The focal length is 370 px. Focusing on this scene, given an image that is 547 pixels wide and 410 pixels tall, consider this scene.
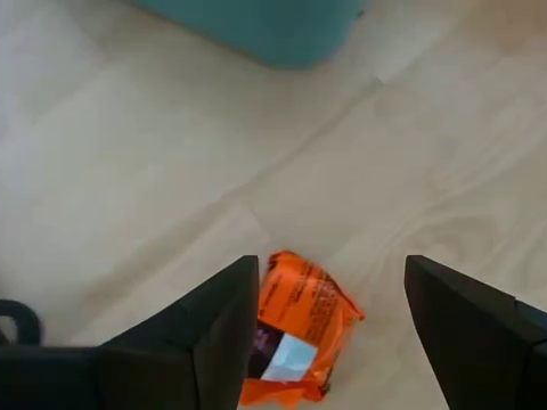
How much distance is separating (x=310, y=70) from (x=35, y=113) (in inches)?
5.28

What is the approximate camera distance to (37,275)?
17.3 centimetres

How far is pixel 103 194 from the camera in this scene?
177mm

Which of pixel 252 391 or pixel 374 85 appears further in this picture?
pixel 374 85

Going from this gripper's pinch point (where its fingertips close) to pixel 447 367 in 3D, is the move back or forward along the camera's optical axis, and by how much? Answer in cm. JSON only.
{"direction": "back", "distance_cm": 2.9}

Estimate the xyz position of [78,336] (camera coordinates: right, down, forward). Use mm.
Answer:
(-87, 59, 169)

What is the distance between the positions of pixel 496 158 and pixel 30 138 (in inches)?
8.84

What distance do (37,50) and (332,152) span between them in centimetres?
15.3

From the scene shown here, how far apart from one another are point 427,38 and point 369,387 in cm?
17.2

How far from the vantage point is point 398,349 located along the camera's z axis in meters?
0.163

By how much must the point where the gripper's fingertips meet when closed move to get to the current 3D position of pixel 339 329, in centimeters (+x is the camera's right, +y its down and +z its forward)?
(1.0, 3.2, 4.3)

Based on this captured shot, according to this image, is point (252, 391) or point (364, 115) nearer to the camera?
point (252, 391)

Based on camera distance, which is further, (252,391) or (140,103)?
(140,103)

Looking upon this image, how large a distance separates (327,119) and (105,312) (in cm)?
13.6

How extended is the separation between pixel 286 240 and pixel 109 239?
81 millimetres

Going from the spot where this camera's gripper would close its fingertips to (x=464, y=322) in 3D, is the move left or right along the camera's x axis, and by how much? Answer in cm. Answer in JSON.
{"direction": "right", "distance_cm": 2.2}

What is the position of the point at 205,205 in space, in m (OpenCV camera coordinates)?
(-0.031, 0.000, 0.175)

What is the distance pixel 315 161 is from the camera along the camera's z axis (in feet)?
0.577

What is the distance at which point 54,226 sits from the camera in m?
0.176

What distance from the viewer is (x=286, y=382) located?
0.495 ft

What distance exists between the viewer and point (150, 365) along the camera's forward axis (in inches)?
2.00

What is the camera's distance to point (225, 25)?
0.184 m

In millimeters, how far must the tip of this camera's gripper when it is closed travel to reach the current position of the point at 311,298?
47

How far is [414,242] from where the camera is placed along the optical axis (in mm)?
169

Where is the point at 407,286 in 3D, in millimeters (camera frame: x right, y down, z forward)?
(38, 23, 101)
